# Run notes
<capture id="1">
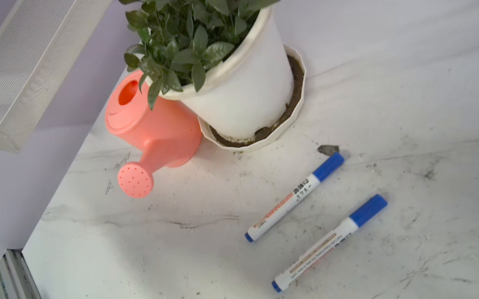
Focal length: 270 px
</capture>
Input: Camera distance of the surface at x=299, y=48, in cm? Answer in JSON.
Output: {"estimate_cm": 41}
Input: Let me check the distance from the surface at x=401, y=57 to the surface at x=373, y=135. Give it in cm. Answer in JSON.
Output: {"estimate_cm": 9}
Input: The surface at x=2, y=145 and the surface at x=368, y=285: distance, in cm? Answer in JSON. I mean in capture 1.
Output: {"estimate_cm": 54}
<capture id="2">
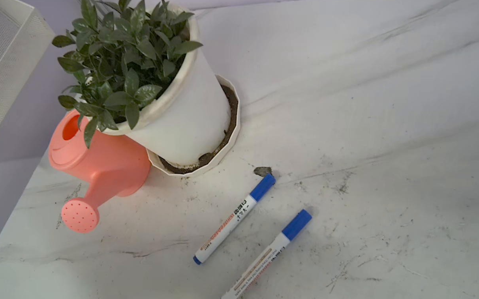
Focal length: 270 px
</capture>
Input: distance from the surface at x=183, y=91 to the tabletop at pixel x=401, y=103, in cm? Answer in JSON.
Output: {"estimate_cm": 24}
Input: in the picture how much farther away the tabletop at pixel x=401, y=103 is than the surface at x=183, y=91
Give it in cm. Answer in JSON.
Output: {"estimate_cm": 5}
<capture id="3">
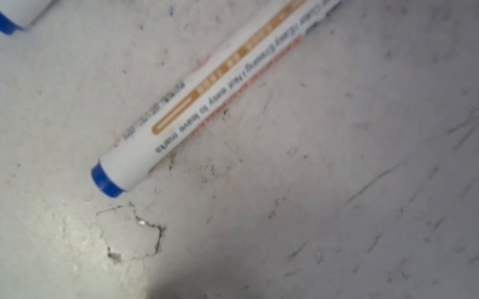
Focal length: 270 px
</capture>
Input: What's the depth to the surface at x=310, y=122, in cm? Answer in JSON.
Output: {"estimate_cm": 9}
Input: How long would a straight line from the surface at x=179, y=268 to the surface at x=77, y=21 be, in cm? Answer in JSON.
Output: {"estimate_cm": 9}
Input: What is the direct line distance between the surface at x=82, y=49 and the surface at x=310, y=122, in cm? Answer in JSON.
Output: {"estimate_cm": 8}
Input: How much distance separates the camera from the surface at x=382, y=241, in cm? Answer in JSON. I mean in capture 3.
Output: {"estimate_cm": 10}
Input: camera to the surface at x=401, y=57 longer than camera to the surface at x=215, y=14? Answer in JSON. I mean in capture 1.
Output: {"estimate": true}
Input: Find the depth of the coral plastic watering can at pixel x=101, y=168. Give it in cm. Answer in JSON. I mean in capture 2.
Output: {"estimate_cm": 34}
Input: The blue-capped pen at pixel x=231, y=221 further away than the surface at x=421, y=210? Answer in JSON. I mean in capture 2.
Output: {"estimate": true}
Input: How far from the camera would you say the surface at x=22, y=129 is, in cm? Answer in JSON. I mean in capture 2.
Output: {"estimate_cm": 55}
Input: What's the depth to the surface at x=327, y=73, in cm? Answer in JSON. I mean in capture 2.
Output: {"estimate_cm": 37}
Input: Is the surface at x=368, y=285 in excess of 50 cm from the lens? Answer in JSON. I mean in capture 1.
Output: {"estimate": false}
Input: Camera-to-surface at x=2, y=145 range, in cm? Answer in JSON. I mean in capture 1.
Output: {"estimate_cm": 39}
